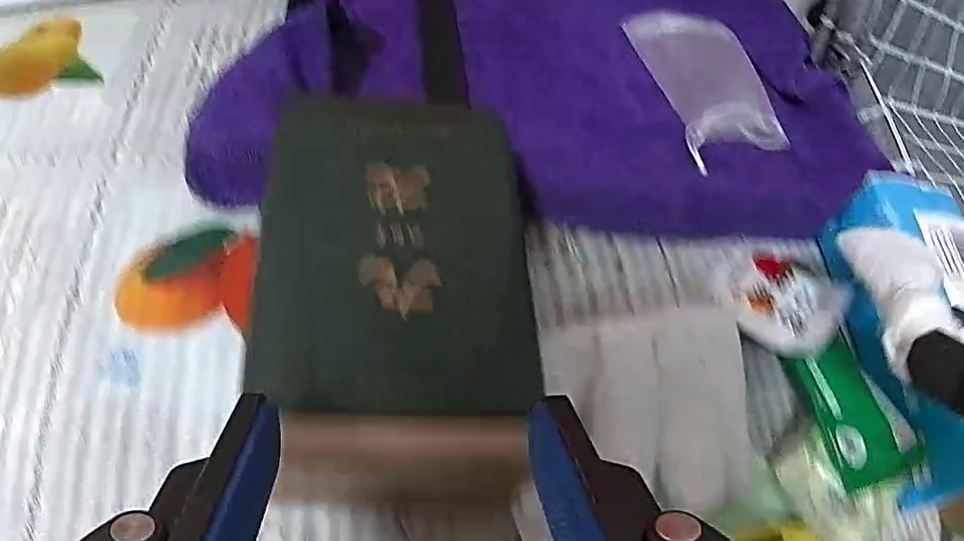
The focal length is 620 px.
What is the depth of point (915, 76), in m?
0.354
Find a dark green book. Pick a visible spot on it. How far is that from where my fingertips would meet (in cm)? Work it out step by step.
Where the fingertips would meet: pixel (403, 414), depth ≈ 13.1 cm
Dark green book: pixel (395, 249), depth ≈ 16.9 cm
Forward = object depth - fingertip depth = 16.9 - 13.1 = 3.8 cm
Right of the fingertips ≈ -0.2 cm
Down from the fingertips ≈ -3.6 cm
Straight-line distance = √(forward² + right² + down²) = √(3.8² + (-0.2)² + (-3.6)²) = 5.2 cm
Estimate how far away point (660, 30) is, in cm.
34.4
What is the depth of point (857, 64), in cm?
33.0
